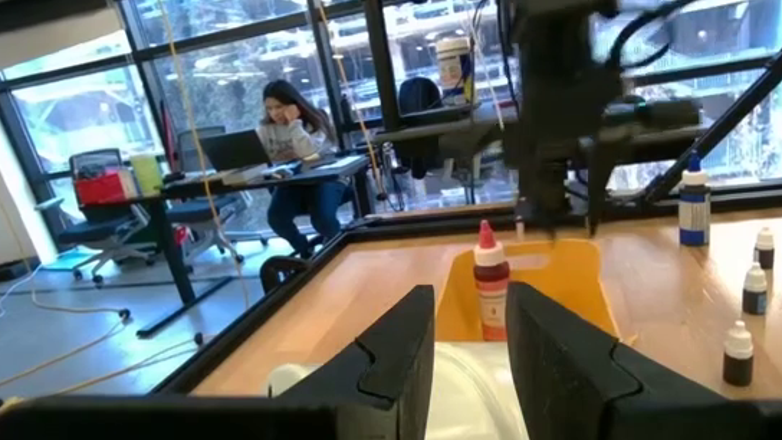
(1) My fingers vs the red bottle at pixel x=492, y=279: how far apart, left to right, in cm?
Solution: Right 4.8 cm.
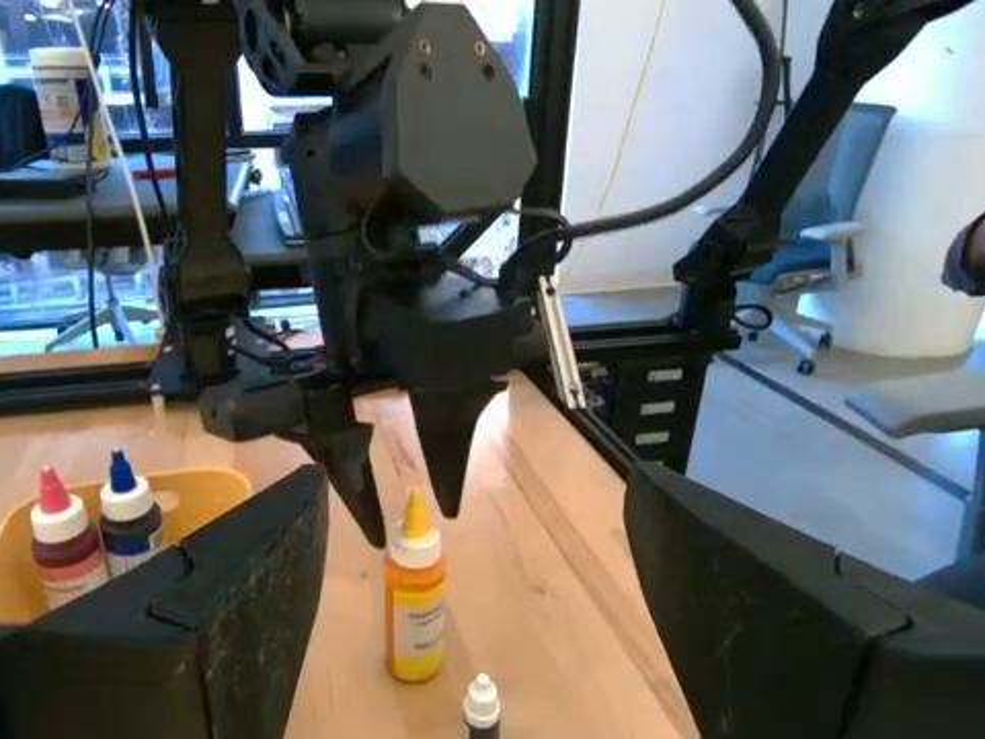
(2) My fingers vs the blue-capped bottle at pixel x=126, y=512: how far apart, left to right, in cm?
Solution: Left 16.6 cm.
